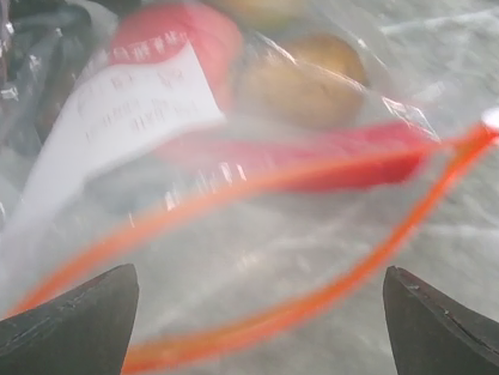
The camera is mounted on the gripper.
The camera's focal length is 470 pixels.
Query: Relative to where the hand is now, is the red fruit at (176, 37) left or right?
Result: left
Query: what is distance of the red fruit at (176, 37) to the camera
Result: Roughly 216 mm.
